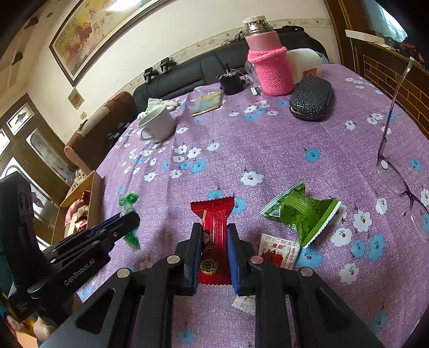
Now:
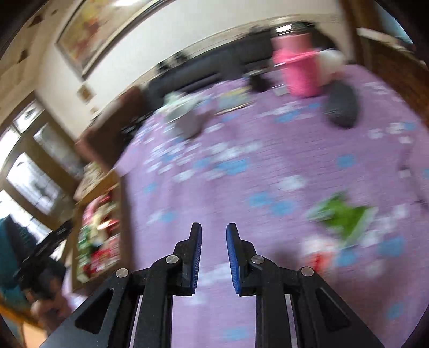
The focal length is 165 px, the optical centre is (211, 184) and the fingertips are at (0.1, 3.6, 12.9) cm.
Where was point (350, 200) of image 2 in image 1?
[314, 195]
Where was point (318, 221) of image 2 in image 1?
[274, 218]
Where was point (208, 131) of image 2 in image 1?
[176, 133]
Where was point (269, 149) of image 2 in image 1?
[230, 147]
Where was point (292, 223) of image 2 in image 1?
[247, 220]
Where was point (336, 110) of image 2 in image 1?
[304, 105]
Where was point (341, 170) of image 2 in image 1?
[304, 165]
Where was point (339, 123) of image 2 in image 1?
[308, 118]
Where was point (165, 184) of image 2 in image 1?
[134, 185]
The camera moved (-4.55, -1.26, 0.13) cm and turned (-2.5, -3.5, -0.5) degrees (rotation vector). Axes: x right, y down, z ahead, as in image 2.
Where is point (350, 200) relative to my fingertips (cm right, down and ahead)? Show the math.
Match in image 1: (314, 195)
Lens distortion: too large to triangulate
Depth ≈ 14.2 cm
Right of the camera ≈ 16.4 cm
Down from the camera ≈ 1.8 cm
From the fingertips = (right, down, depth) - fingertips = (16.4, 1.8, 14.2) - (0.1, 3.6, 12.9) = (16.3, -1.8, 1.3) cm
If I closed now, would that point be between the fingertips? no
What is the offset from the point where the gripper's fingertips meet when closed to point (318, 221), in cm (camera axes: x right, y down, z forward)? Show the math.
Match in image 1: (274, 218)
Lens distortion: too large to triangulate
Depth ≈ 15.2 cm
Right of the camera ≈ 11.9 cm
Down from the camera ≈ 4.2 cm
From the fingertips = (right, down, depth) - fingertips = (11.9, 4.2, 15.2) - (0.1, 3.6, 12.9) = (11.8, 0.6, 2.3) cm
If I closed now, would that point be between the fingertips? no
